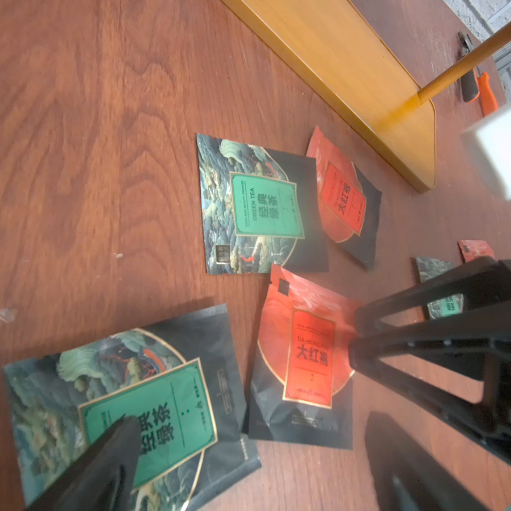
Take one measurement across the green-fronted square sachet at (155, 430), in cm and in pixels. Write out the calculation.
Actual size ≈ 3.9 cm
Edge pixels: (136, 383), (172, 470)
Apparent size = √((172 − 136)² + (470 − 383)²) = 94 px
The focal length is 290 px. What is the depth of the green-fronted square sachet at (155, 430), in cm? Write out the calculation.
Depth = focal length × actual size / apparent size = 290 × 3.9 / 94 = 12.0 cm
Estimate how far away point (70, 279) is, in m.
0.124
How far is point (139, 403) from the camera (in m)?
0.122
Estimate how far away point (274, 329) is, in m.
0.170
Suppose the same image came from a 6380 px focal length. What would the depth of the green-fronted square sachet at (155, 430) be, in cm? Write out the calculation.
Depth = focal length × actual size / apparent size = 6380 × 3.9 / 94 = 264.7 cm
